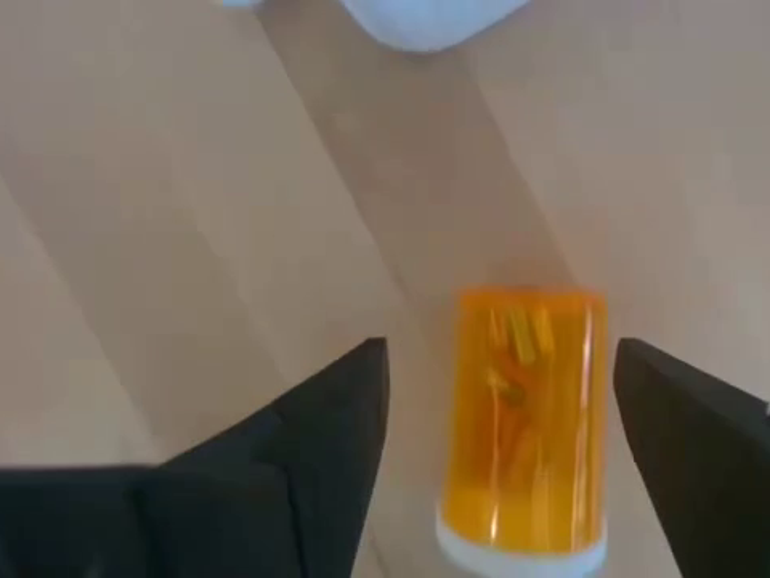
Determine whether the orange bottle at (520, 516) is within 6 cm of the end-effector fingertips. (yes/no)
yes
